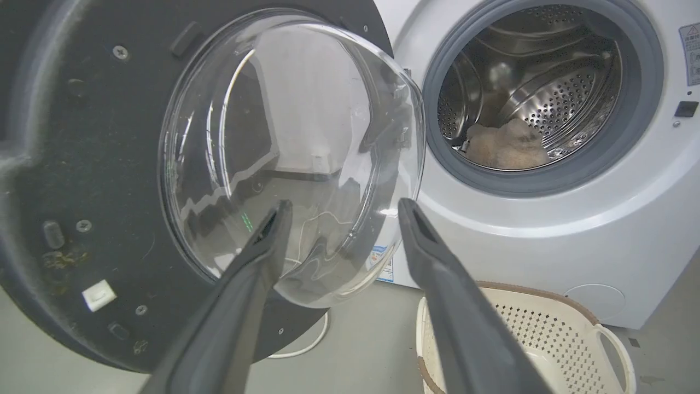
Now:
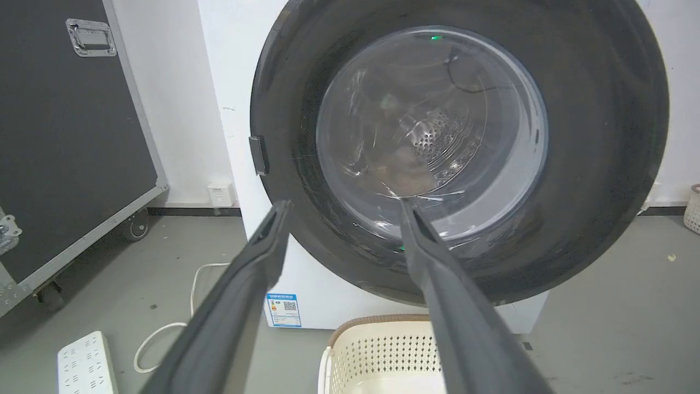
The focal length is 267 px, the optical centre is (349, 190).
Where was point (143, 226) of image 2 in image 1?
[260, 184]
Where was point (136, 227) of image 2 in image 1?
[256, 184]
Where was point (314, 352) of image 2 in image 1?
[403, 305]
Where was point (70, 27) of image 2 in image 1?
hidden
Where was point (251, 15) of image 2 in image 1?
out of view
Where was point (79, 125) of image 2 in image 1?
hidden
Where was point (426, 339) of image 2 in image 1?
[519, 311]
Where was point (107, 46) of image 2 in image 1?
hidden
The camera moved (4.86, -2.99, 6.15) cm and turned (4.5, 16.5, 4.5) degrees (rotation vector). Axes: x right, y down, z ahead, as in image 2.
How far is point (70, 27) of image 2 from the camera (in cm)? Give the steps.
Match in image 1: hidden, so can't triangulate
Depth by eye ≈ 69.6 cm
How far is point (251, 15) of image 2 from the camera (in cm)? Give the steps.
Match in image 1: out of view, so can't triangulate
Depth by eye ≈ 35.6 cm
